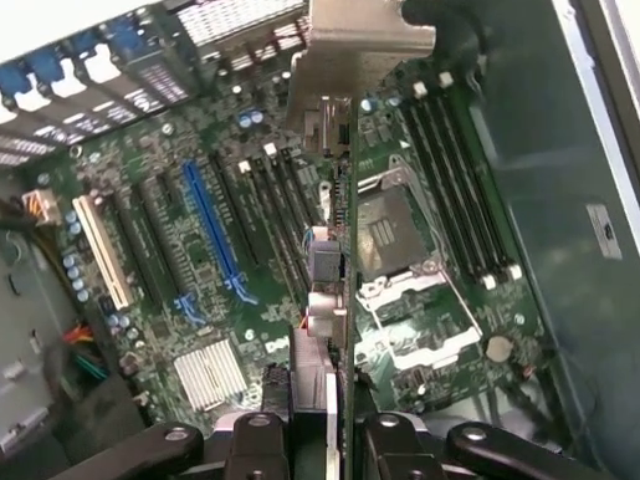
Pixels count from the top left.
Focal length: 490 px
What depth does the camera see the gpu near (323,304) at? It's about 144mm away.
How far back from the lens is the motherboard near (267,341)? Depth: 368mm.
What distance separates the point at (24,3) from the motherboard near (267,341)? roughly 319mm
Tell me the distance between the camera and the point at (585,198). About 262mm.
